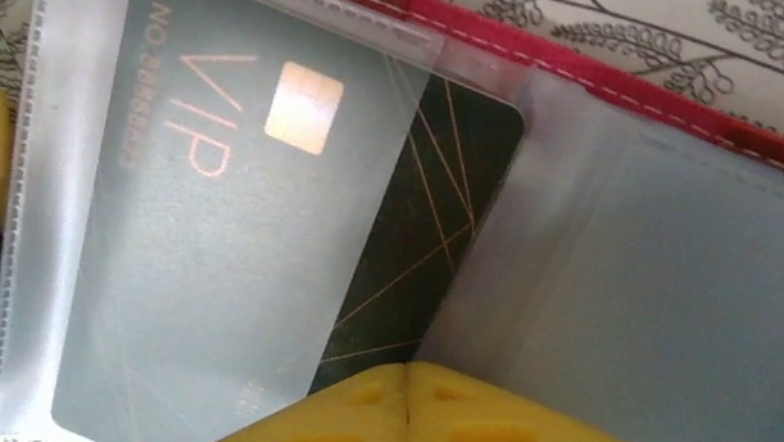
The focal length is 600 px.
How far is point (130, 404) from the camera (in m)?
0.10
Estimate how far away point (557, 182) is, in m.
0.08
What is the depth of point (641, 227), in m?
0.07
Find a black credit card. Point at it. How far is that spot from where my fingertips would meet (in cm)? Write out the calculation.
Where the fingertips would meet: pixel (406, 392), depth ≈ 9.3 cm
Black credit card: pixel (297, 181), depth ≈ 8.6 cm
Ahead = object depth - fingertip depth = 8.6 - 9.3 = -0.7 cm
Right of the fingertips ≈ -1.6 cm
Down from the fingertips ≈ -3.3 cm
Distance = √(ahead² + right² + down²) = √((-0.7)² + (-1.6)² + (-3.3)²) = 3.7 cm
